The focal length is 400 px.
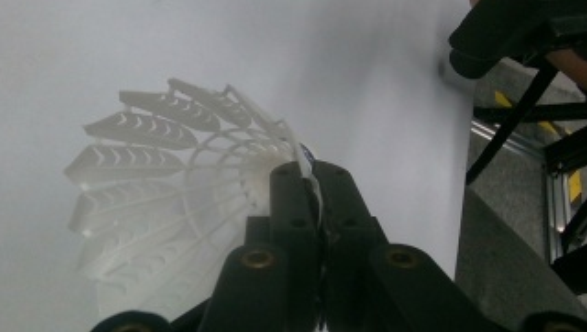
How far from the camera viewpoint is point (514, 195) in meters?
1.221

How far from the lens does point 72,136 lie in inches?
6.27

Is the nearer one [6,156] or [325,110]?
[6,156]

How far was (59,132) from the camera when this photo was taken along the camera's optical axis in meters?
0.158

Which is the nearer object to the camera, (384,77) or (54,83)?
(54,83)

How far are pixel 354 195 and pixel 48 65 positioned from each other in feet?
0.500

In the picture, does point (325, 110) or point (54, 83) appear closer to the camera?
point (54, 83)

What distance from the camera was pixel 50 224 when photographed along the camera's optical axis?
14.2 centimetres

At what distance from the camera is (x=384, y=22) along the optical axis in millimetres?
259

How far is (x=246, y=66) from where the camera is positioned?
0.677ft

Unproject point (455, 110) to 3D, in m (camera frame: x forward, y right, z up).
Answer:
(0.247, 0.097, 0.033)

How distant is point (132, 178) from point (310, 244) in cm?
9.0

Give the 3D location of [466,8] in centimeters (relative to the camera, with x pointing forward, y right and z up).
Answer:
(29.8, 12.5, 11.5)

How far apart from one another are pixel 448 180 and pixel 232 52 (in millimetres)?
135

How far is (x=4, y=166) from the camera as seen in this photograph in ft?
0.476

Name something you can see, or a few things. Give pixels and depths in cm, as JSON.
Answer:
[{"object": "feathers", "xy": [155, 178], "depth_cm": 14.5}]

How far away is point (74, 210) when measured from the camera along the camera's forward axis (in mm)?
137
